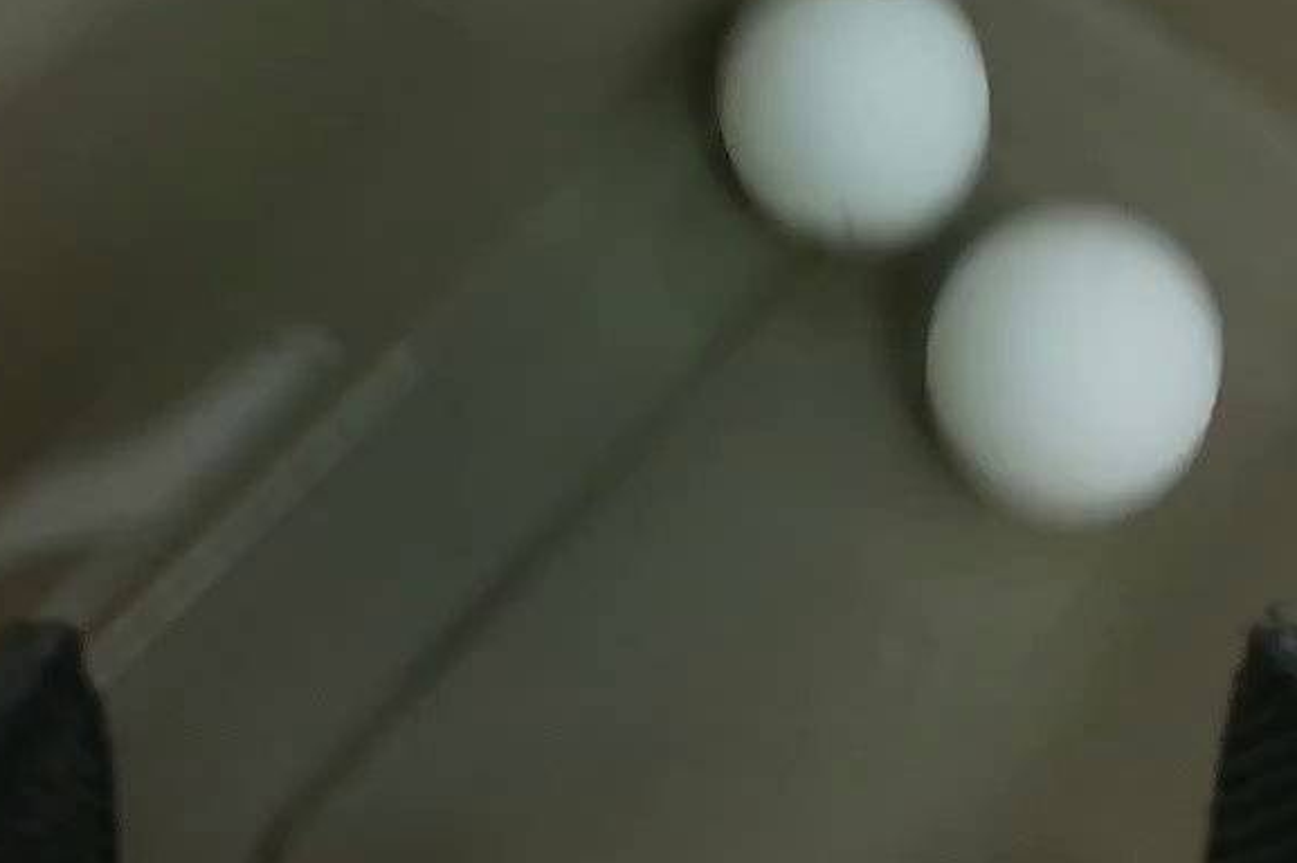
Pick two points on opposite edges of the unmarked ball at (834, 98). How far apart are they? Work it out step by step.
True size ≈ 4.0 cm
Opposite edges: (720, 98), (987, 98)
Apparent size = 987 - 720 = 267 px
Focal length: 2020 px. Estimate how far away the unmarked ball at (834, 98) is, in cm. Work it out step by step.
Distance = focal length × true size / apparent size = 2020 × 4.0 / 267 = 30.3 cm
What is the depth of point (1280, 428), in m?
0.316
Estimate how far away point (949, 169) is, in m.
0.297
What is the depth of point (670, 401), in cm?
29.5
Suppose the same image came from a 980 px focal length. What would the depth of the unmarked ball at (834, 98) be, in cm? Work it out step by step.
Distance = focal length × true size / apparent size = 980 × 4.0 / 267 = 14.7 cm
